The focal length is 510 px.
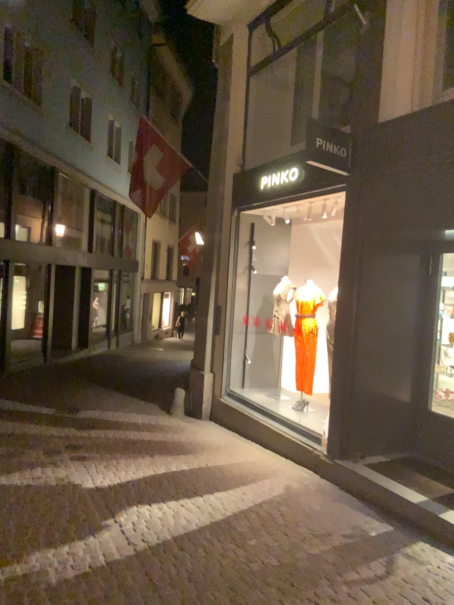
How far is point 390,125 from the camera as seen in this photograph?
4.67m

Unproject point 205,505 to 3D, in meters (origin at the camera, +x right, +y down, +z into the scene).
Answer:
(-0.18, 1.81, 4.36)

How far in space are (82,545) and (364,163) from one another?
412 centimetres

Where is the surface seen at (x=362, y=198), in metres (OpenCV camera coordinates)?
(1.33, -0.96, 4.96)

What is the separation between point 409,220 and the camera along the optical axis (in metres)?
4.47

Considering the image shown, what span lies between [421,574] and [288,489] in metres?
1.62

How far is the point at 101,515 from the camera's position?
4.13 meters

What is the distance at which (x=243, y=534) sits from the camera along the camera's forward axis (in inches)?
152

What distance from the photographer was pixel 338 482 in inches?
195

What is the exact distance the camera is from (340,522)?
13.4ft

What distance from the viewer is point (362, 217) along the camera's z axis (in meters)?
4.97

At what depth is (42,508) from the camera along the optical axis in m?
4.23

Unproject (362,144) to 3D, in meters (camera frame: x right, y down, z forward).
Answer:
(1.34, -1.50, 4.98)

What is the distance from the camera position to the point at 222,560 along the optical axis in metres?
3.45
